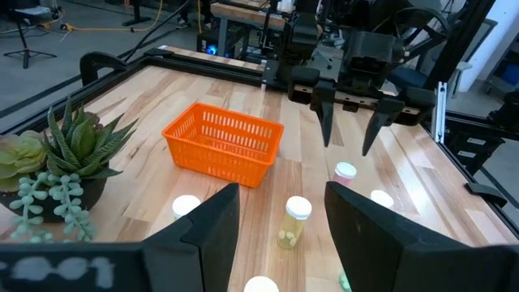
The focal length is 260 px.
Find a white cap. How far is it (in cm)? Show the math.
Location: (298, 203)
Edge pixels: (285, 208), (311, 208)
Size in the image = 311 - 285 = 26 px
True size ~ 2.7 cm
Depth = focal length * true size / size in the image = 260 * 2.7 / 26 = 27.0 cm
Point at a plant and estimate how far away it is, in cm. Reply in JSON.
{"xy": [22, 153], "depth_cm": 23.9}
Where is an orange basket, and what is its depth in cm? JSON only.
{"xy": [222, 141], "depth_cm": 44.4}
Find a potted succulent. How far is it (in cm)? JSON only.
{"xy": [57, 171], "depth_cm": 23.5}
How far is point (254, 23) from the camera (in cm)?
176.2
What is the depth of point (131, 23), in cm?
391.4
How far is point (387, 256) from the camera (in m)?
0.062
